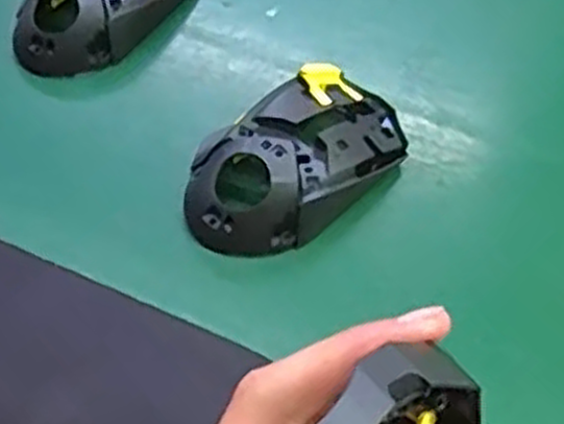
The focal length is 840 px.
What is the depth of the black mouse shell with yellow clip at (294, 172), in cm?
39.7
